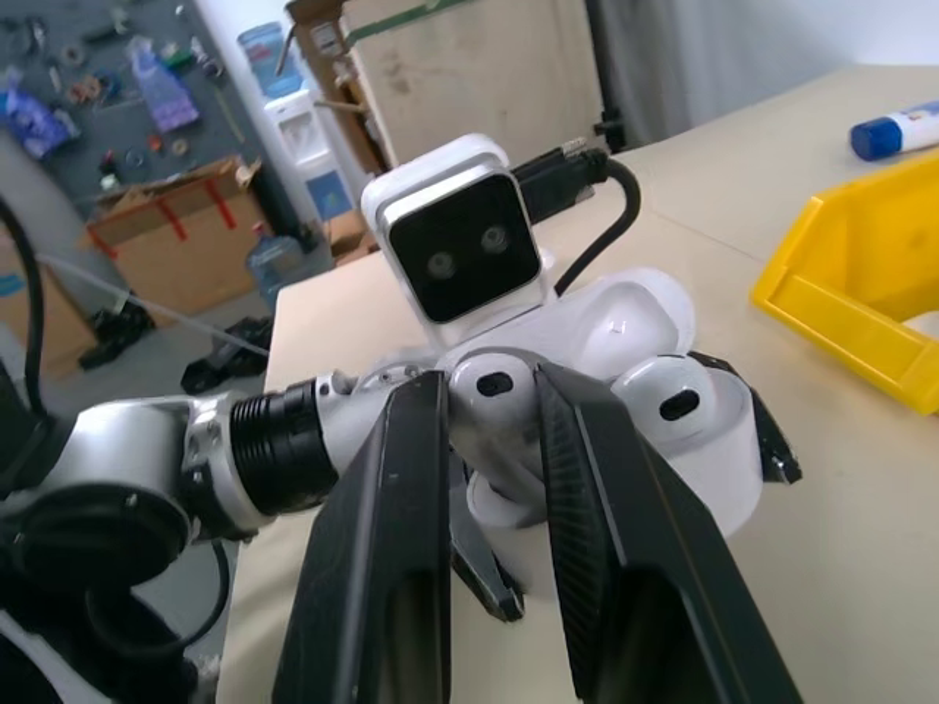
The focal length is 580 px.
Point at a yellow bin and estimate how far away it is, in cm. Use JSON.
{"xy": [853, 272], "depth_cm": 30.3}
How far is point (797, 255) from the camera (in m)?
0.300
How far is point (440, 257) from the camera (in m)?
0.161
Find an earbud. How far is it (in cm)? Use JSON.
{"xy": [666, 392], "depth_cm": 12.3}
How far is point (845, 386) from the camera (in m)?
0.280
